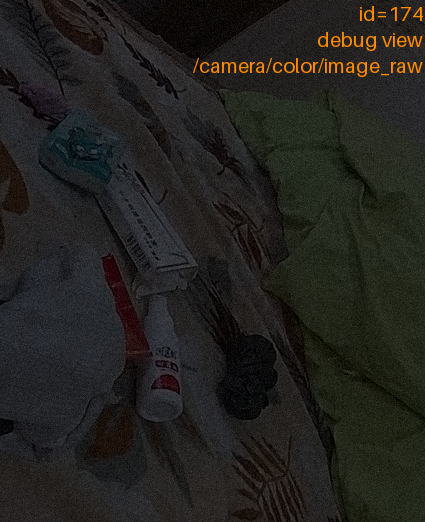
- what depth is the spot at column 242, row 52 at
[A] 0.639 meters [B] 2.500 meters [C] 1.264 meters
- [C]
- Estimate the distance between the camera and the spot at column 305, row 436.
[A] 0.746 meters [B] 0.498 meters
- [B]
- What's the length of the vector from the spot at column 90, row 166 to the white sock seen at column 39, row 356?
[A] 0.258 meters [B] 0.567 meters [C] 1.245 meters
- [A]
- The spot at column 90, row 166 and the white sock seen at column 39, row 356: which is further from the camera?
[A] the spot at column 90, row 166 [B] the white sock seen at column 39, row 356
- [A]
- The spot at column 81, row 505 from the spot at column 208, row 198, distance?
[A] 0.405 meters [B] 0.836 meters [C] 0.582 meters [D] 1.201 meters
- [A]
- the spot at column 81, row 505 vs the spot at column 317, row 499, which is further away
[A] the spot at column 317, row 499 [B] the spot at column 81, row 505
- [A]
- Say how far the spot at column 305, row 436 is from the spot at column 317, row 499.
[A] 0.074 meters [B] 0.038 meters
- [A]
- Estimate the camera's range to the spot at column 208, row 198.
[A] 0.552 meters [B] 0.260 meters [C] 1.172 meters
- [A]
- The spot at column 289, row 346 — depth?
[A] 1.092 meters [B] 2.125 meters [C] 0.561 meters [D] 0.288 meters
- [C]
